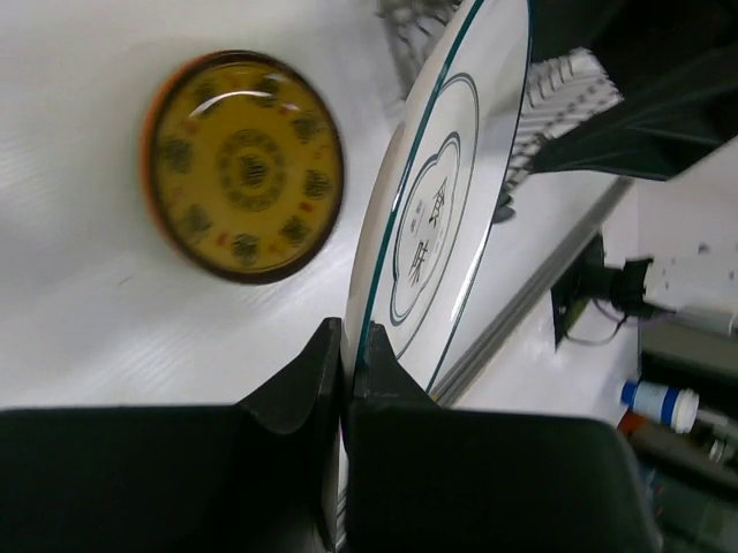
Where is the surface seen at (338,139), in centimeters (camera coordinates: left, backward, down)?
(2.3, -34.2, -10.6)

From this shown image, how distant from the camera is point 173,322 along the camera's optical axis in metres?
0.304

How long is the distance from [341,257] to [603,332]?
0.735 m

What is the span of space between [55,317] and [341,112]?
25.1 centimetres

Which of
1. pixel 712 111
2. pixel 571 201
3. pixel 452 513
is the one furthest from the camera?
pixel 571 201

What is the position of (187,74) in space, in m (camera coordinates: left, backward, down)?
(0.104, -0.258, -0.119)

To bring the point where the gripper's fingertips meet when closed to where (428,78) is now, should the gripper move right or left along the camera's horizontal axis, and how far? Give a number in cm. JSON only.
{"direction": "right", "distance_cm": 2.0}

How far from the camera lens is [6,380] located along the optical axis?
24.4cm

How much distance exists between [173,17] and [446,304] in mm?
236

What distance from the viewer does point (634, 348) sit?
1.116m

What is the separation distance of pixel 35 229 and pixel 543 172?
25.7 centimetres

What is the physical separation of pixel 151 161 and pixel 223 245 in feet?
0.225

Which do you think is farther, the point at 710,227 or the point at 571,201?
the point at 710,227

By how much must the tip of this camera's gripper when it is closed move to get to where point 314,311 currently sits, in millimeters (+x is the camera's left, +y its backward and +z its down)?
(41, -239, 10)

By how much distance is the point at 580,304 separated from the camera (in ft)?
2.532

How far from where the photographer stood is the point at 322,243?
0.348 meters

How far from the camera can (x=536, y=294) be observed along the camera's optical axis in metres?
0.672

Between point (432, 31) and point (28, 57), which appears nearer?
point (28, 57)

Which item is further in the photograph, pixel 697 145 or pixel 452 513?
pixel 697 145

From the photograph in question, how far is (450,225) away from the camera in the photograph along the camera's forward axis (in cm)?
19.1

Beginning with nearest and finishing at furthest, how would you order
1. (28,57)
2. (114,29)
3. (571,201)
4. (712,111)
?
(712,111) < (28,57) < (114,29) < (571,201)

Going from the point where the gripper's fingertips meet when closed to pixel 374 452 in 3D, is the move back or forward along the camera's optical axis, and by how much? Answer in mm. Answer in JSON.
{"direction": "back", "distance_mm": 116}

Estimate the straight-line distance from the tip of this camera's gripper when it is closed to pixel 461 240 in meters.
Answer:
0.085

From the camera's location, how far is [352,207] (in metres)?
0.396

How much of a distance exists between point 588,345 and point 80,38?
2.919 feet

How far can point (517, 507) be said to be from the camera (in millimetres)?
30

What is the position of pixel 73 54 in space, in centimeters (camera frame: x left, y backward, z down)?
(15.8, -23.9, -12.1)
